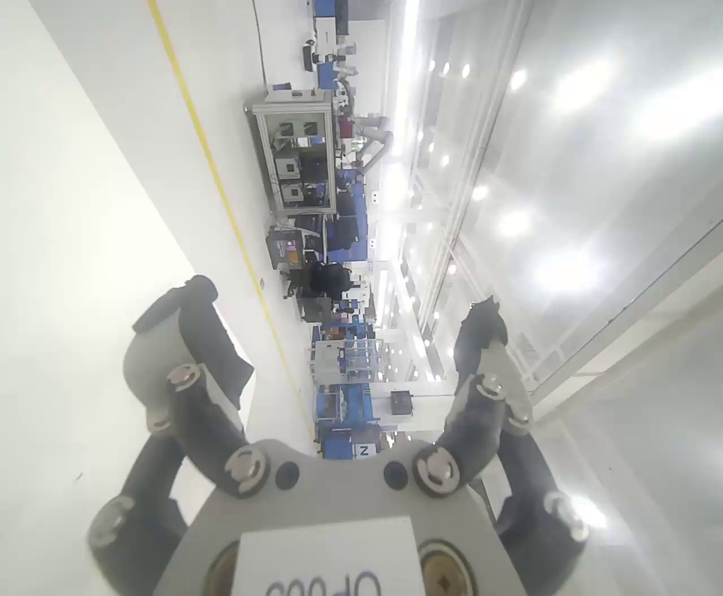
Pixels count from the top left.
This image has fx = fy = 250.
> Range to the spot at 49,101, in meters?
I'd estimate 0.29 meters.
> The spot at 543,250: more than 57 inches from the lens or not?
Yes
